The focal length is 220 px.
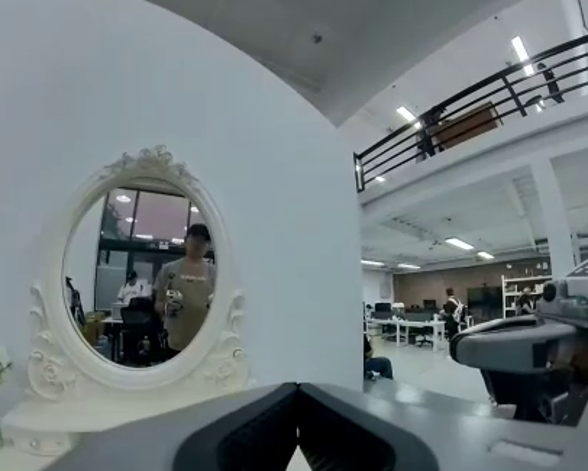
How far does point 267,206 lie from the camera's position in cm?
87.4

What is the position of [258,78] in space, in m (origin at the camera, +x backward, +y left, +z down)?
(-1.044, 0.181, -0.816)

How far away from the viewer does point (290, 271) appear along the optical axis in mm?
857

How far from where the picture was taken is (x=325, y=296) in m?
0.92

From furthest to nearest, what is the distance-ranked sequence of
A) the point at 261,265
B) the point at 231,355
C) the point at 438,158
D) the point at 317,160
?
the point at 438,158
the point at 317,160
the point at 261,265
the point at 231,355

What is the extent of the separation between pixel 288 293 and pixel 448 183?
2505mm

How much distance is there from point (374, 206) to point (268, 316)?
316.8 cm

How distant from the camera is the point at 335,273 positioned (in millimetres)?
981

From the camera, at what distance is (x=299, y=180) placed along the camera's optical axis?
998 mm

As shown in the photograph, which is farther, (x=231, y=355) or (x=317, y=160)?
(x=317, y=160)

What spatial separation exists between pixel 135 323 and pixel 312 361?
66.8cm

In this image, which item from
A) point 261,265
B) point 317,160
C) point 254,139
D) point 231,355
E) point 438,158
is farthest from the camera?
point 438,158

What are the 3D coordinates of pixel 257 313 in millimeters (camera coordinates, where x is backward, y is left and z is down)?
(-736, 134, 276)

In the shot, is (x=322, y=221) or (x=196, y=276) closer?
(x=196, y=276)

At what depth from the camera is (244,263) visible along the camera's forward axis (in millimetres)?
763

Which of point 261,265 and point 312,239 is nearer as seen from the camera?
point 261,265

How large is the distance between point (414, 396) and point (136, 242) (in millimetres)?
3087

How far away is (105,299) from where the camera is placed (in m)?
0.51

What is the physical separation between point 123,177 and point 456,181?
2.90m

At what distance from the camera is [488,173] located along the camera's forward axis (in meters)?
1.86

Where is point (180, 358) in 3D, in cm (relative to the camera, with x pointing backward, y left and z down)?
(-53.2, 33.9, 34.9)

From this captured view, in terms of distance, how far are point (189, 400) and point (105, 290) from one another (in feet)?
1.36

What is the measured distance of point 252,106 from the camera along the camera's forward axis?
97.0 cm
